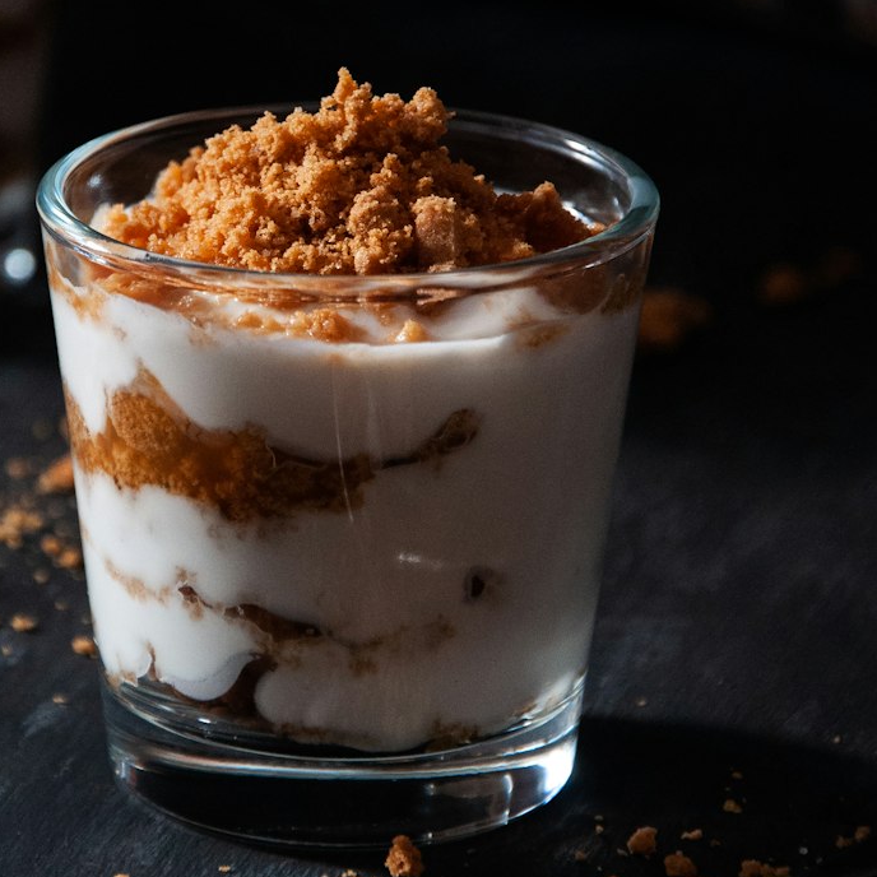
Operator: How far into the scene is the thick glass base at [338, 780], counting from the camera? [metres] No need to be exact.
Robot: 0.44 metres
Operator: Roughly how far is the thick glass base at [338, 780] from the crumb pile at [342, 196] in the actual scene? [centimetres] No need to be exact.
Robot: 8 centimetres
